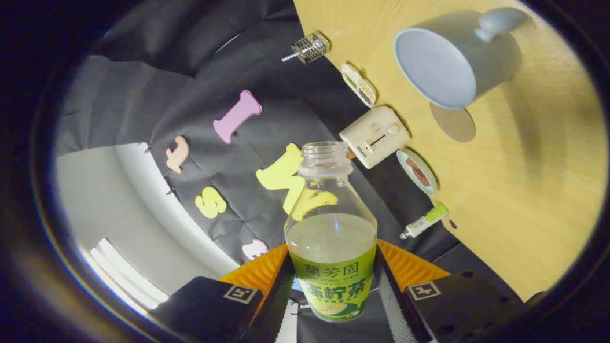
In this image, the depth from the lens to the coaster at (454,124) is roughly 0.242 m.
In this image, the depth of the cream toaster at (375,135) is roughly 0.435 m.
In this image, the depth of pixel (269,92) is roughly 0.789 m.
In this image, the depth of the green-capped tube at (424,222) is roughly 0.517 m.
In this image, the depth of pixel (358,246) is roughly 0.096 m.
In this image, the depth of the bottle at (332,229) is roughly 0.098 m.
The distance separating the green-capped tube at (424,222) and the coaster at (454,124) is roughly 0.431 m.
